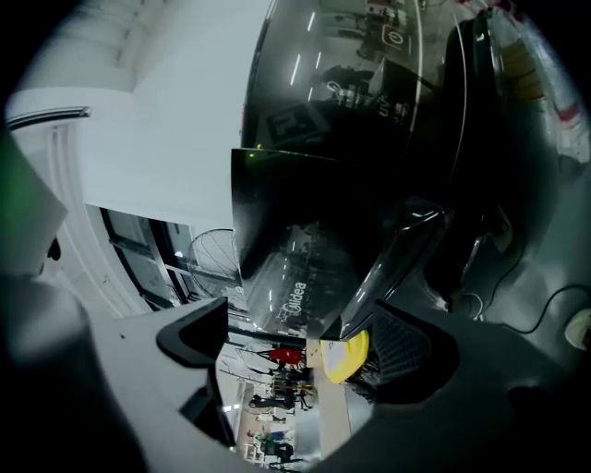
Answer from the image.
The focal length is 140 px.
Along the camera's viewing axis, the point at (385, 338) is 0.055m out.
